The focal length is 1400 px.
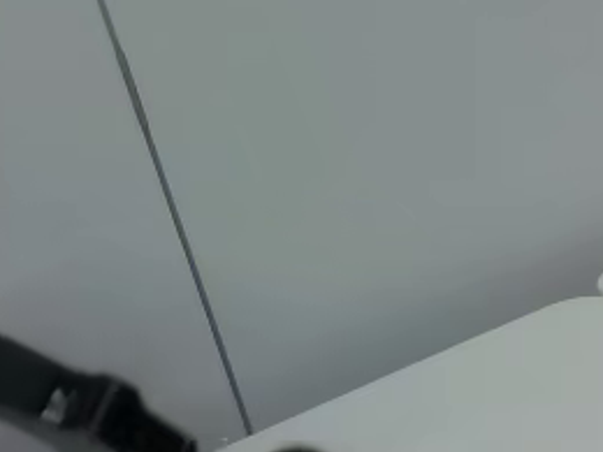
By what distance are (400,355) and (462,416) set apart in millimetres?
157

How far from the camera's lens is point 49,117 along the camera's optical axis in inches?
31.99

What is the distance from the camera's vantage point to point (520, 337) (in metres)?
0.830

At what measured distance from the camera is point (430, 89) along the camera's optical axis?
87.3cm

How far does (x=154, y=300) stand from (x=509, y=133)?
0.248m

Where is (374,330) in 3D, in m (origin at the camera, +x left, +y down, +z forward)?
(-0.046, 0.067, 0.904)

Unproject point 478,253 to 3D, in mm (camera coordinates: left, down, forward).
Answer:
(-114, 18, 910)

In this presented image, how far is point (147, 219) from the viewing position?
845 millimetres

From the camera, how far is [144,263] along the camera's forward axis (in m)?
0.851

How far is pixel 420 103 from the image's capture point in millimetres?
874

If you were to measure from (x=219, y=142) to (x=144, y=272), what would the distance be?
0.300 ft

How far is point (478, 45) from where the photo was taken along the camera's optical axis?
0.874 meters

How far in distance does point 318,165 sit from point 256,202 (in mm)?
45

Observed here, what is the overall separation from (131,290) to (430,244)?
0.193 meters

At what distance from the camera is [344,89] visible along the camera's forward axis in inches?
33.77

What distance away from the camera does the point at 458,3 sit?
2.832 ft

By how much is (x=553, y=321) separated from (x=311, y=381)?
0.528 feet

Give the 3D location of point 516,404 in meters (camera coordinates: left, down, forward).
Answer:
(-0.112, 0.093, 0.748)
